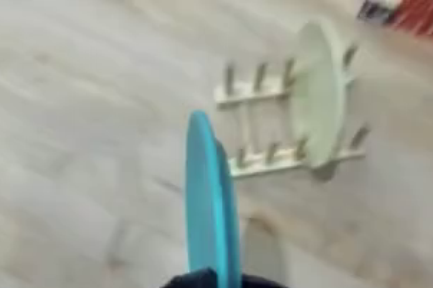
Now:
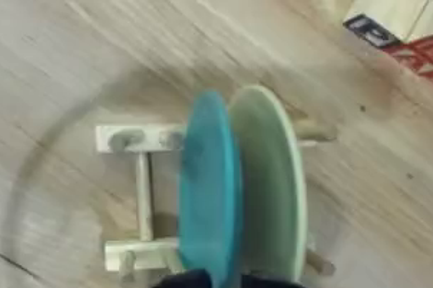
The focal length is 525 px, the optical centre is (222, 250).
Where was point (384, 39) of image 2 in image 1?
[385, 14]
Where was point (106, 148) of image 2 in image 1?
[223, 95]
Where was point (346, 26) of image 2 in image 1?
[360, 18]
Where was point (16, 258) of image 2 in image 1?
[171, 177]
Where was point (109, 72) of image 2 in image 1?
[220, 61]
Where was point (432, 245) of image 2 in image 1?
out of view
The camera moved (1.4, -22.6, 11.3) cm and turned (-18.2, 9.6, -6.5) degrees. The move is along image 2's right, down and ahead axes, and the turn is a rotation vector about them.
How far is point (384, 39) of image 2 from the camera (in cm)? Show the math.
In image 1: (385, 14)
Lens distortion: small
Without the rotation = (385, 14) rotated by (18.2, -9.6, 6.5) degrees = (357, -189)
Disparity in y = -189 − 39 = -228 px
Pixels from centre = -189 − 250 = -439 px
Depth = (focal length × move down − pixels from centre × move ahead) / disparity = (525 × (-22.6) − (-439) × 11.3) / (-228) = (-11865 − (-4960.7)) / (-228) = -6904.3 / (-228) = 30.3 cm
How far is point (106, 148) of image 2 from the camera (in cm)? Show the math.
In image 1: (223, 95)
Lens distortion: small
Without the rotation = (223, 95) rotated by (18.2, -9.6, 6.5) degrees = (158, -120)
Disparity in y = -120 − 148 = -268 px
Pixels from centre = -120 − 250 = -370 px
Depth = (focal length × move down − pixels from centre × move ahead) / disparity = (525 × (-22.6) − (-370) × 11.3) / (-268) = (-11865 − (-4181)) / (-268) = -7684 / (-268) = 28.7 cm
